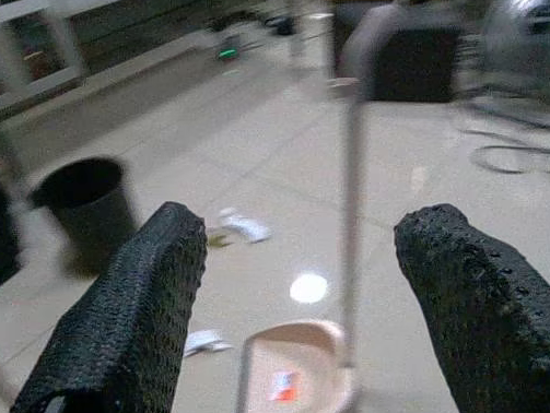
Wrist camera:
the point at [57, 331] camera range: 6.5 centimeters
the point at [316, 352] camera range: 90.0 centimeters
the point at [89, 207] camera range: 100.5 centimeters
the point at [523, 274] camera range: 7.1 centimeters
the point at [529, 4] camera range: 141.7 centimeters
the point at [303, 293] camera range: 104.2 centimeters
